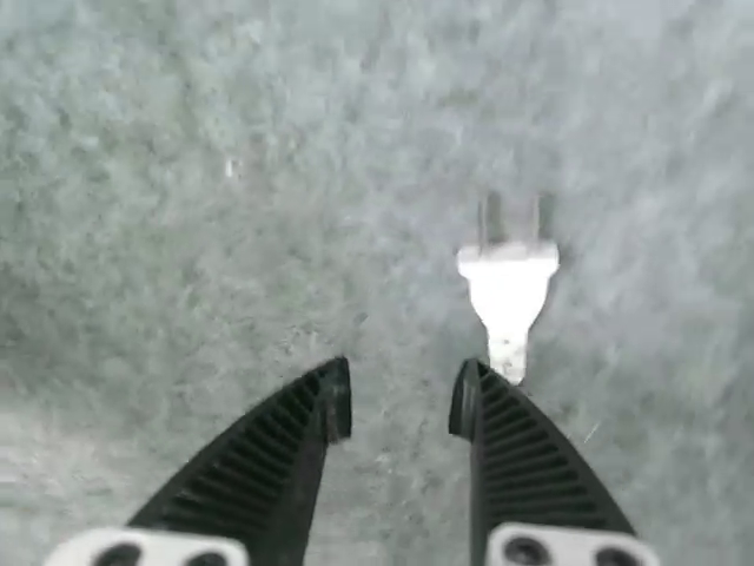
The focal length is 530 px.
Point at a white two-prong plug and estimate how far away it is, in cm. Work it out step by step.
Position in the image: (509, 278)
Edge pixels: (457, 266), (547, 294)
Size in pixels = sqrt((547 - 457)^2 + (294 - 266)^2) = 94 px
Physical size ≈ 2.7 cm
Distance = focal length * physical size / size in pixels = 530 * 2.7 / 94 = 15.2 cm
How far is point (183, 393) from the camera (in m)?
0.181
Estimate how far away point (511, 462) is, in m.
0.093
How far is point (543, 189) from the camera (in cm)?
14.0
